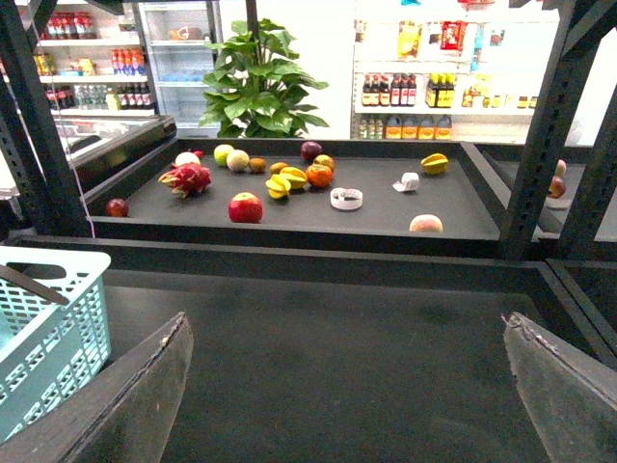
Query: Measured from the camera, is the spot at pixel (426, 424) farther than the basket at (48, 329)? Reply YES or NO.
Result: YES
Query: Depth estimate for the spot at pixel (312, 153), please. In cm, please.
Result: 147.1
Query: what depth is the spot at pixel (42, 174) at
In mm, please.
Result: 860
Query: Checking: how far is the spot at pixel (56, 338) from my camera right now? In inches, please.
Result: 19.4
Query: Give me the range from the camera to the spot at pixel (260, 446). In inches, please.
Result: 20.6
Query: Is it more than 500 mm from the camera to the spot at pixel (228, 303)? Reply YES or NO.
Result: YES
